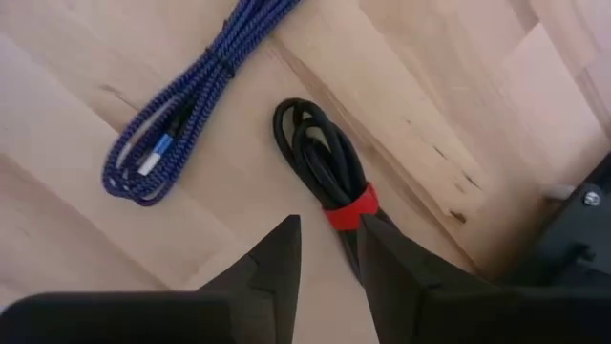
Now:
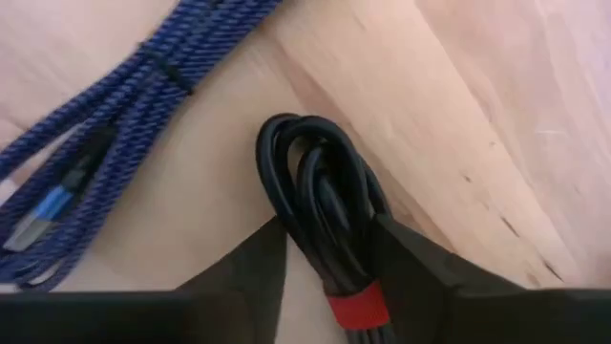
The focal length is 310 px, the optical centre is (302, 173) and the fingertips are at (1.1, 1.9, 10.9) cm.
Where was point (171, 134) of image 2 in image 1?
[224, 104]
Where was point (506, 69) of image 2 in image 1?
[425, 49]
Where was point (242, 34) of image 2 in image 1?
[264, 36]
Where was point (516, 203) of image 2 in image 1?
[443, 136]
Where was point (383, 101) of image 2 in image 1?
[349, 75]
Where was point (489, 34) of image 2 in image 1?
[411, 27]
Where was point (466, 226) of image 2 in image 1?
[411, 154]
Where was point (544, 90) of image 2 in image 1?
[451, 61]
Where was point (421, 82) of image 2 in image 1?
[372, 61]
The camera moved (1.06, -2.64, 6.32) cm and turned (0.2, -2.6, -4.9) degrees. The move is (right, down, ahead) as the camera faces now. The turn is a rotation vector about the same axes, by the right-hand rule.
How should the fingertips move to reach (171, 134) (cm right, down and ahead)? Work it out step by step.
In image 1: (224, 104)
Lens distortion: small
Corrected for the turn = (224, 104) rotated by (-0.2, 2.6, 4.9) degrees = (245, 100)
Shift in x = 245 - 171 = 74 px
Pixels from centre = 245 - 302 = -57 px
Depth = (focal length * move right - pixels from centre * move ahead) / shift = (310 * 1.06 - (-57) * 6.32) / 74 = (328.6 - (-360.24)) / 74 = 688.84 / 74 = 9.3 cm
Right of the camera = (x - centre x) * depth / focal length = (171 - 302) * 9.3 / 310 = -3.9 cm
Down from the camera = (y - centre y) * depth / focal length = (134 - 173) * 9.3 / 310 = -1.2 cm
From the fingertips = (right, down, depth) - fingertips = (-3.9, -1.2, 9.3) - (1.1, 1.9, 10.9) = (-5.0, -3.1, -1.6) cm
Would closing now pinch that exact spot? no
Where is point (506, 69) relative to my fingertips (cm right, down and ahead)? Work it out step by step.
In image 1: (425, 49)
Lens distortion: small
Corrected for the turn = (425, 49) rotated by (-0.2, 2.6, 4.9) degrees = (452, 60)
Shift in x = 452 - 506 = -54 px
Pixels from centre = 452 - 302 = 150 px
Depth = (focal length * move right - pixels from centre * move ahead) / shift = (310 * 1.06 - 150 * 6.32) / (-54) = (328.6 - 948) / (-54) = -619.4 / (-54) = 11.5 cm
Right of the camera = (x - centre x) * depth / focal length = (506 - 302) * 11.5 / 310 = 7.6 cm
Down from the camera = (y - centre y) * depth / focal length = (69 - 173) * 11.5 / 310 = -3.9 cm
From the fingertips = (right, down, depth) - fingertips = (7.6, -3.9, 11.5) - (1.1, 1.9, 10.9) = (6.5, -5.8, 0.6) cm
Would closing now pinch that exact spot? no
